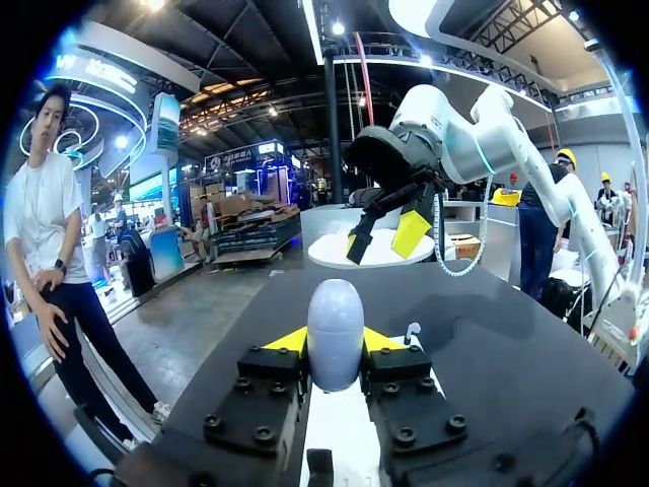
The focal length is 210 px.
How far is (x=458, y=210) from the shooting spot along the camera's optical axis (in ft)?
7.99

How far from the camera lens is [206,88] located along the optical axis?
3.49 metres

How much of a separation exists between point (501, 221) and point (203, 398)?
7.312ft

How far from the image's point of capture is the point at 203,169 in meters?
4.94

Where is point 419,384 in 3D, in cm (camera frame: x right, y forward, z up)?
(3.1, 6.1, -4.9)

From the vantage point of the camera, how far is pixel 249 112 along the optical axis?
4674 mm

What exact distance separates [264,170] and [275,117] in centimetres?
166.0

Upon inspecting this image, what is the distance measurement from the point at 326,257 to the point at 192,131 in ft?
20.96

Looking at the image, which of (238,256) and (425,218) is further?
(238,256)

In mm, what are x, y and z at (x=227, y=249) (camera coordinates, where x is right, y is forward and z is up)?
(-1578, 2891, -11)

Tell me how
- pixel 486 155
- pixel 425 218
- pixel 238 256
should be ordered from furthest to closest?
pixel 238 256 → pixel 486 155 → pixel 425 218

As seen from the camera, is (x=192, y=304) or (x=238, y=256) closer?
(x=192, y=304)

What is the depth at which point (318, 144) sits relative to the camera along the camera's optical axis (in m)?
5.31

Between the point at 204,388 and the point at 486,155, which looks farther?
the point at 486,155

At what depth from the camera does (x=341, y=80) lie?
3176 millimetres

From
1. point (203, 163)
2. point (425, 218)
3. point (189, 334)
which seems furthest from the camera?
point (203, 163)

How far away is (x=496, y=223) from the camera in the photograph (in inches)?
63.51

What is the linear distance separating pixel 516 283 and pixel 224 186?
5909 millimetres

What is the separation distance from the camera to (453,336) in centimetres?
29.2

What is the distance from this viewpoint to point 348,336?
0.267 feet

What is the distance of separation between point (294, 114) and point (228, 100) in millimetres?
1893

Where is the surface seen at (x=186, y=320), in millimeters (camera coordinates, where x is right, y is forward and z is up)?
(-1341, 1515, -650)

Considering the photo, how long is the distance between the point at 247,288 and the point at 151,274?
136.3 centimetres
